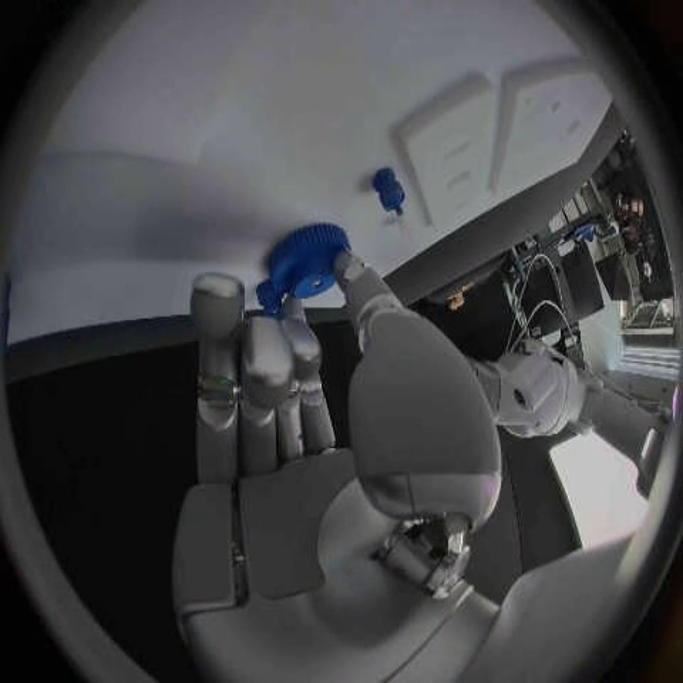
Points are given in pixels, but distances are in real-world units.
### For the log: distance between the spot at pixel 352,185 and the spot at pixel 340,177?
1.0 centimeters

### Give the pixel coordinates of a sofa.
sofa not visible

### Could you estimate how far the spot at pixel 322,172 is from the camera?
7.6 centimeters

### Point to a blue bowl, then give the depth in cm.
no blue bowl visible

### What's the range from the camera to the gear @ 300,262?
11.7 centimeters

